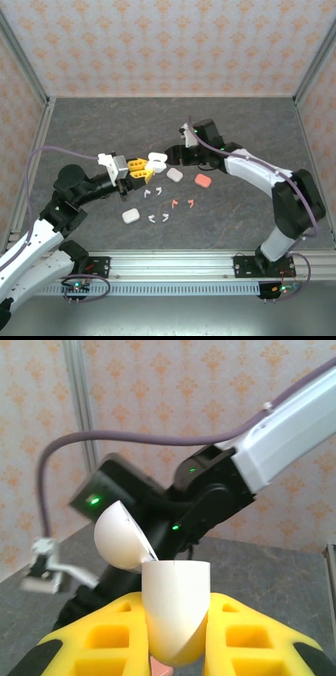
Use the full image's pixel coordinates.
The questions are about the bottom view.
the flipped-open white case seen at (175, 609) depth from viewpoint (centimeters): 7.3
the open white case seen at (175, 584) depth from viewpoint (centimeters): 7.4
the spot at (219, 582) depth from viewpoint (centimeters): 60.5
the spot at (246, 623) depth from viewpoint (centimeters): 6.9
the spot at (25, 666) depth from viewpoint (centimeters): 5.4
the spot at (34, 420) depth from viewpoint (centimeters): 72.5
